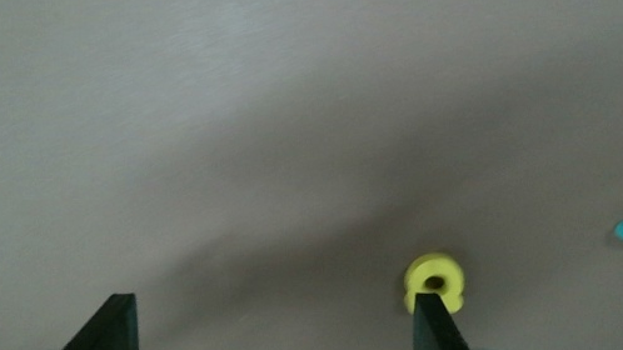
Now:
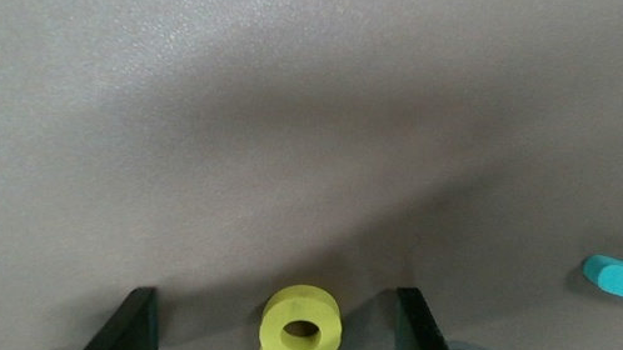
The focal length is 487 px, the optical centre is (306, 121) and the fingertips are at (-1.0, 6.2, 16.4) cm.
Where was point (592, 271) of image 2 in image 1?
[621, 231]
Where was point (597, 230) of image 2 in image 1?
[621, 203]
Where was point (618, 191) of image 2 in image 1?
out of view
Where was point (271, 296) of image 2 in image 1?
[412, 262]
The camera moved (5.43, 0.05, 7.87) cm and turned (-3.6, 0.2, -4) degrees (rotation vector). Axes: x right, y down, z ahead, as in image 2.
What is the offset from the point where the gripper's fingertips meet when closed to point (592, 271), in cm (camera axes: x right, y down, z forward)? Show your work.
In image 1: (621, 231)
Lens distortion: small
Corrected for the turn = (621, 231) rotated by (3.6, -0.2, 4) degrees = (607, 220)
Disparity in y = 220 − 271 = -51 px
Pixels from centre = 220 − 121 = 99 px
Depth = (focal length × move down − pixels from centre × move ahead) / disparity = (487 × 0.05 − 99 × 7.87) / (-51) = (24.35 − 779.13) / (-51) = -754.78 / (-51) = 14.8 cm
Right of the camera = (x − centre x) × depth / focal length = (592 − 306) × 14.8 / 487 = 8.7 cm
Down from the camera = (y − centre y) × depth / focal length = (271 − 121) × 14.8 / 487 = 4.6 cm
From the fingertips = (right, down, depth) − fingertips = (8.7, 4.6, 14.8) − (-1.0, 6.2, 16.4) = (9.7, -1.6, -1.6) cm
Is that point where the fingertips would close? no
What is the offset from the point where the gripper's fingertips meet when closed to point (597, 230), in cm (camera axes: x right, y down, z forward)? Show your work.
In image 1: (621, 203)
Lens distortion: small
Corrected for the turn = (621, 203) rotated by (3.6, -0.2, 4) degrees = (610, 193)
Disparity in y = 193 − 230 = -37 px
Pixels from centre = 193 − 121 = 72 px
Depth = (focal length × move down − pixels from centre × move ahead) / disparity = (487 × 0.05 − 72 × 7.87) / (-37) = (24.35 − 566.64) / (-37) = -542.29 / (-37) = 14.7 cm
Right of the camera = (x − centre x) × depth / focal length = (597 − 306) × 14.7 / 487 = 8.8 cm
Down from the camera = (y − centre y) × depth / focal length = (230 − 121) × 14.7 / 487 = 3.3 cm
From the fingertips = (right, down, depth) − fingertips = (8.8, 3.3, 14.7) − (-1.0, 6.2, 16.4) = (9.8, -2.9, -1.7) cm
Is that point where the fingertips would close? no
